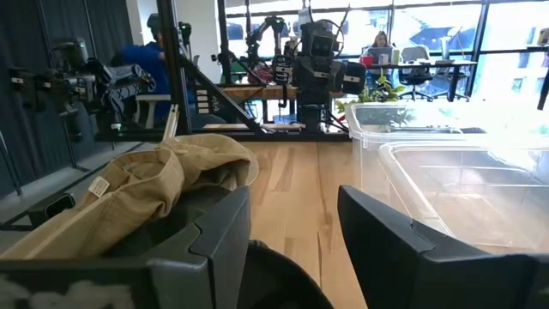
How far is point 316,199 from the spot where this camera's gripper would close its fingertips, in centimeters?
37.3

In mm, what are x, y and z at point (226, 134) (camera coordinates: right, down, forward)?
(-136, -59, 800)

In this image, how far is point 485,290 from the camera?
4.4 centimetres

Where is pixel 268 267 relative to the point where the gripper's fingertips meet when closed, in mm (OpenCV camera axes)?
(-15, 81, 137)

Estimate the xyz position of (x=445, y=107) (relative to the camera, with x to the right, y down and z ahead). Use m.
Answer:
(0.286, -0.078, 0.461)

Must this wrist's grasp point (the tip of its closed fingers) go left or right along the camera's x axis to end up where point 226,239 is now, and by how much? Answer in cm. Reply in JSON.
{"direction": "left", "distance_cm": 2.2}

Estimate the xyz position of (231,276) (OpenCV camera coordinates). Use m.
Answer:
(-0.011, 0.033, 0.075)

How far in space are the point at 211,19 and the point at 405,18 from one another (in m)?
2.579

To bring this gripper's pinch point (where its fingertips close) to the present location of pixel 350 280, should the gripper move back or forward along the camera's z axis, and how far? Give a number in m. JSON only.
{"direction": "forward", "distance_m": 0.196}

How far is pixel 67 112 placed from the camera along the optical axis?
24.61 inches

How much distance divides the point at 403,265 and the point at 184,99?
2.495 ft

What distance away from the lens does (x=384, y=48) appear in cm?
381.8

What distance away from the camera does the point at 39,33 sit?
246.5cm

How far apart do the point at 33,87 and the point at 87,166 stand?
289.9cm

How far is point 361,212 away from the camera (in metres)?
0.086

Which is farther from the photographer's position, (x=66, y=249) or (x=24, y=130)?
(x=24, y=130)

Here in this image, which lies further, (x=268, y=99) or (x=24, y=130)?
(x=24, y=130)

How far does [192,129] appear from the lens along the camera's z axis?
2.726 ft

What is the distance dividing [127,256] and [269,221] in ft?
0.636

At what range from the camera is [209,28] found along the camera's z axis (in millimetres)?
3212

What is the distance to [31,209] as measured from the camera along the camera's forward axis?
0.373m

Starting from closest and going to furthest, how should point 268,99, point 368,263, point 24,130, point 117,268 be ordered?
point 117,268 → point 368,263 → point 268,99 → point 24,130

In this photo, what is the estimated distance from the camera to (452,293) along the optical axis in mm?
50

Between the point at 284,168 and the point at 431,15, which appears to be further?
the point at 431,15

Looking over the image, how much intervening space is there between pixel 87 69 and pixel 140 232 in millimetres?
596

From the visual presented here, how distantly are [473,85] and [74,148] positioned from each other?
16.948ft

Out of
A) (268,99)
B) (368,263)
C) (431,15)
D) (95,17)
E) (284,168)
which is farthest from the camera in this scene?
(431,15)
